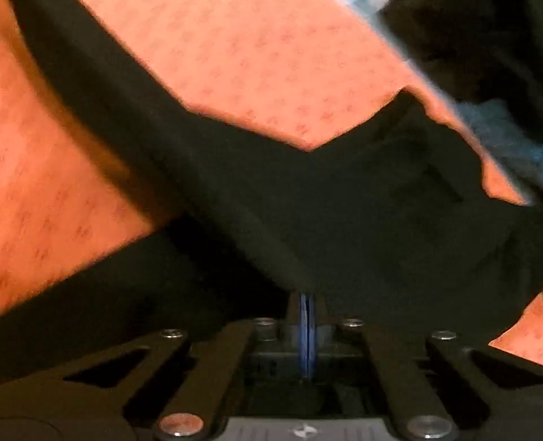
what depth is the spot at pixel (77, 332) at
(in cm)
19.2 centimetres
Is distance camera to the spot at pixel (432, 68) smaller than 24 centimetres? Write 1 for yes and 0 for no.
0
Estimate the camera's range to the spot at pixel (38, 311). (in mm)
192 millimetres
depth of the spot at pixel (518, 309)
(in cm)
28.2 centimetres
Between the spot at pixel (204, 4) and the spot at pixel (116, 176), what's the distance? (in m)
0.194 metres
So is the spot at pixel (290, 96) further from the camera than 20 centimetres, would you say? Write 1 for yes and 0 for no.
1
